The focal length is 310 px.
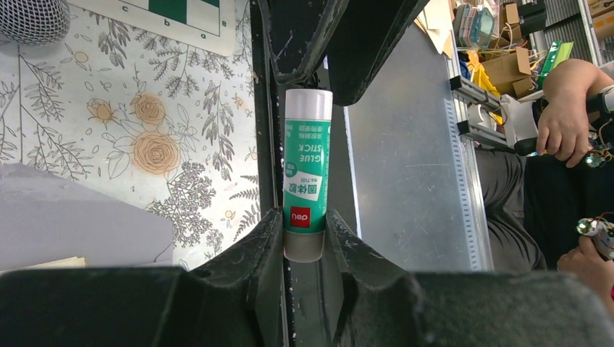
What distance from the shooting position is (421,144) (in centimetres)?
59.7

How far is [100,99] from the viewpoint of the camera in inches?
10.37

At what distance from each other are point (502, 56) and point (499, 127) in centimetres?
238.0

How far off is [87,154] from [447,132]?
65.3 cm

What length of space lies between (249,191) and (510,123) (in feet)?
2.736

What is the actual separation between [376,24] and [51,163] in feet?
0.829

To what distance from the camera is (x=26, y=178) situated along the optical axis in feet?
0.728

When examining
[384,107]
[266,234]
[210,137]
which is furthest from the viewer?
[384,107]

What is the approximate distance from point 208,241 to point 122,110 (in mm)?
142

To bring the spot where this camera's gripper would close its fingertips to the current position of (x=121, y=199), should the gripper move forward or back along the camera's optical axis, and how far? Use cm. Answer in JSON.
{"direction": "forward", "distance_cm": 11.1}

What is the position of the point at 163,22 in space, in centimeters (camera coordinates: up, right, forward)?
(15.6, -14.6, 31.1)

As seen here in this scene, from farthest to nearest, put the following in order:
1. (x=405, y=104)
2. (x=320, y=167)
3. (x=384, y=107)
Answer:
(x=405, y=104) > (x=384, y=107) > (x=320, y=167)

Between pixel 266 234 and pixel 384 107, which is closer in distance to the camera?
pixel 266 234

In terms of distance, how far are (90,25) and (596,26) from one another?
155.69 inches

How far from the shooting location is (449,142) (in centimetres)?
68.0

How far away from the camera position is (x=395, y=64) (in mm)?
588

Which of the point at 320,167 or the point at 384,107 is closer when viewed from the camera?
the point at 320,167

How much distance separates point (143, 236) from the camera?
26.6cm

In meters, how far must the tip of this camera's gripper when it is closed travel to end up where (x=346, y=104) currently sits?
0.058

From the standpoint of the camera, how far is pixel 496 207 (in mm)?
862

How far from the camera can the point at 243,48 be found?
370 mm

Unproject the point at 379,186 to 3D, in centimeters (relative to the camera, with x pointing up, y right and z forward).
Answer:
(-1.5, 11.1, 48.8)

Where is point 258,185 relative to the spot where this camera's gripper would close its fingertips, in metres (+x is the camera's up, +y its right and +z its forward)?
(0.009, -0.054, 0.201)

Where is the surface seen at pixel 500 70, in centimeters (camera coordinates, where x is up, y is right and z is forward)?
(94.9, 171.3, 274.7)

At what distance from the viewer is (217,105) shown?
33.5cm

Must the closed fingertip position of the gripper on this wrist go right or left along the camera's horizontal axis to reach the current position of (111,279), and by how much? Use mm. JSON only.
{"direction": "left", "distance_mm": 19}

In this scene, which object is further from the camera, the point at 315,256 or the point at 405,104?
the point at 405,104
